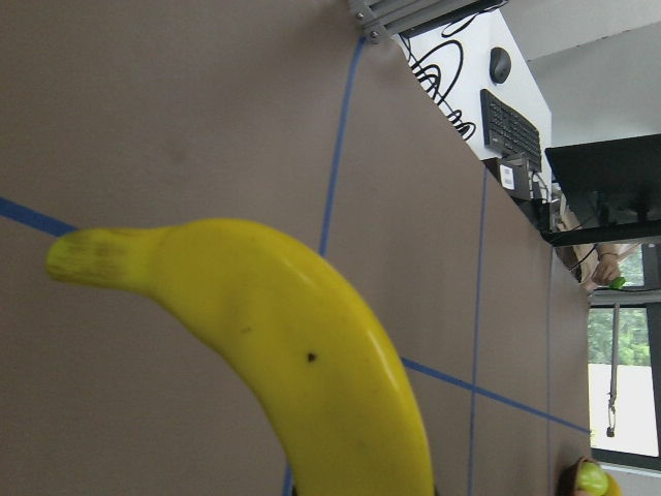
the held banana @ x=311, y=351 camera distance: 13.7 cm
distance the spot at x=343, y=94 to the held banana @ x=311, y=351: 45.6 cm
farther target (the spot at x=171, y=154, the spot at x=77, y=53): The spot at x=171, y=154
camera range to the spot at x=425, y=322: 64.7 cm
more remote of the spot at x=511, y=53 and the spot at x=189, y=73: The spot at x=511, y=53
the spot at x=86, y=17 distance from viewpoint: 32.0 cm
the spot at x=343, y=94 distance from lens: 54.3 cm
range the spot at x=189, y=73 to the spot at x=86, y=17: 8.2 cm
